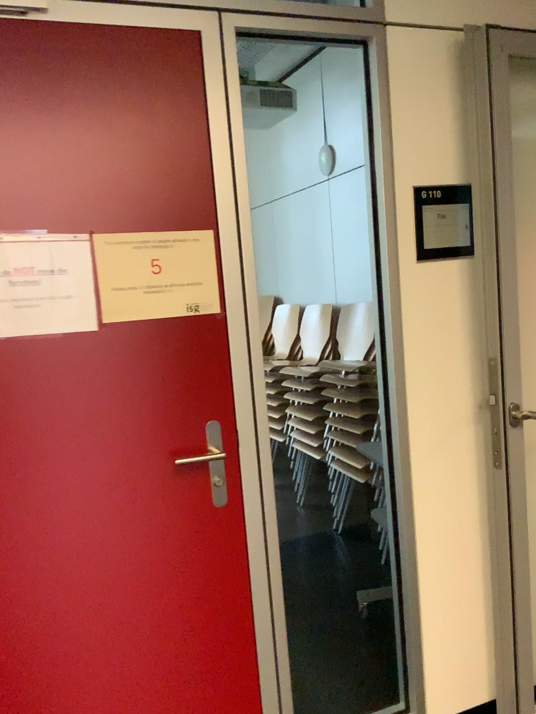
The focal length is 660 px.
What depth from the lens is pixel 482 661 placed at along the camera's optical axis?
2113mm

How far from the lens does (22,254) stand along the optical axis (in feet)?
4.90

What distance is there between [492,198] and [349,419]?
74.2 inches

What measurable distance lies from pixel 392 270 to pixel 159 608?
3.64ft

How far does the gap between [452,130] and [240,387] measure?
3.12 feet

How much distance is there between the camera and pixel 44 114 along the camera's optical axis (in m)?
1.49

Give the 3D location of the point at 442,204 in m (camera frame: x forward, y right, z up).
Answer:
(1.88, 0.50, 0.43)

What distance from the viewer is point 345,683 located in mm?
2388

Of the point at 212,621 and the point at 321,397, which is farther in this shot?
the point at 321,397

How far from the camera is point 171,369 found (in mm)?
1652

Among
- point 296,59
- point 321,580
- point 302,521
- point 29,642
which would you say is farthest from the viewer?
point 296,59

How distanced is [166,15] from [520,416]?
143cm

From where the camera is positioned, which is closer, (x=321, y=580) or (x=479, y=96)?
(x=479, y=96)

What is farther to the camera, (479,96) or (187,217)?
(479,96)

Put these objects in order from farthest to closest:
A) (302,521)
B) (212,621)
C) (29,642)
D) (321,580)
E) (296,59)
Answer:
(296,59) > (302,521) > (321,580) > (212,621) > (29,642)

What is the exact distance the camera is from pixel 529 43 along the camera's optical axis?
1813 mm

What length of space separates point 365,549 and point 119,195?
2392mm

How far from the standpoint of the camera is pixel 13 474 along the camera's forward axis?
5.00 feet

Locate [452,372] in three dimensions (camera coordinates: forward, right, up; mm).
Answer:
(1983, 553, -47)

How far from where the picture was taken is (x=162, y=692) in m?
1.70

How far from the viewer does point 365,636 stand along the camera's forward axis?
2736 millimetres

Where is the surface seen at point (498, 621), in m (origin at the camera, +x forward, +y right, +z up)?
(2.01, 0.70, -0.81)

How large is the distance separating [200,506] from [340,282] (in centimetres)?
261
